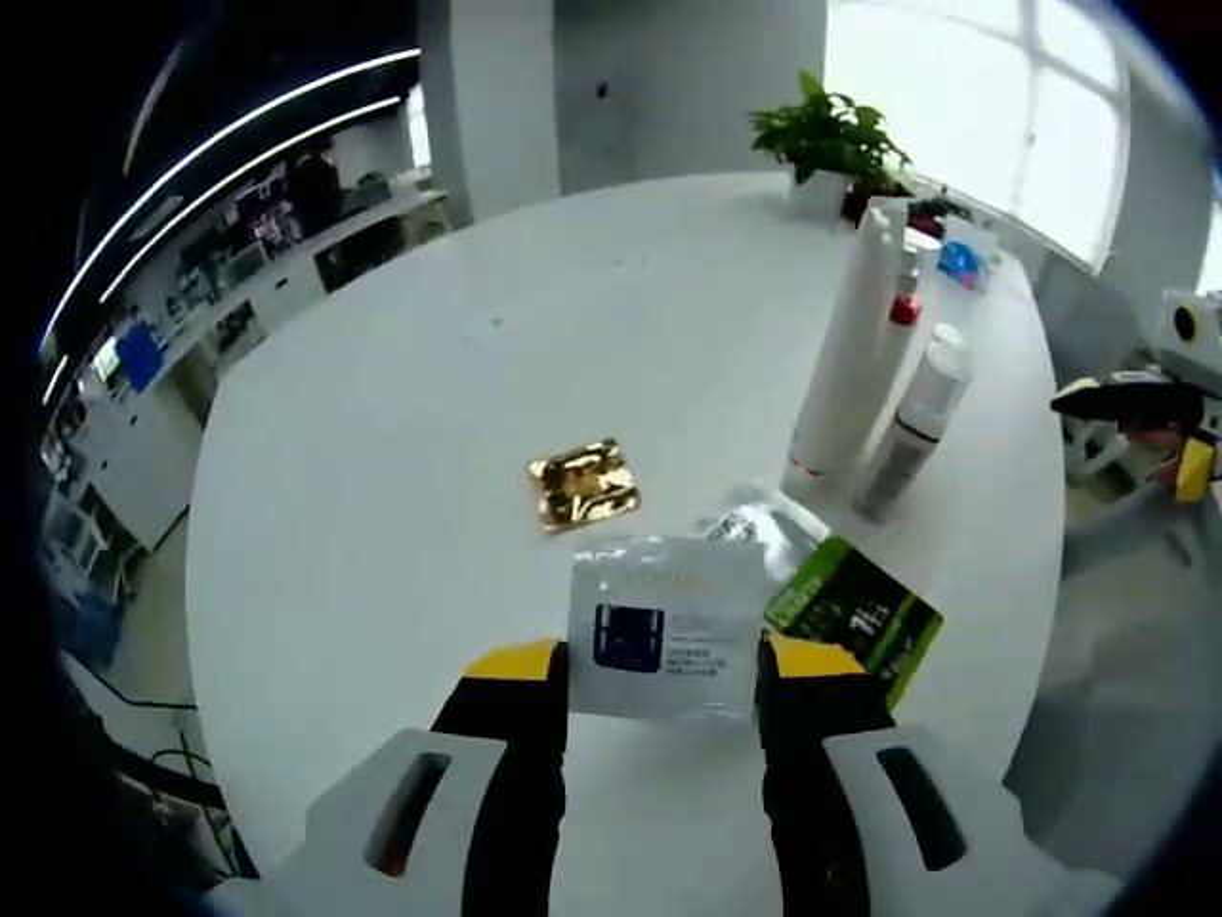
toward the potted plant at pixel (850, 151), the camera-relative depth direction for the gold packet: farther
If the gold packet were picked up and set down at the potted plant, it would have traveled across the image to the right.
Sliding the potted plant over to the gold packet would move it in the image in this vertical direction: down.
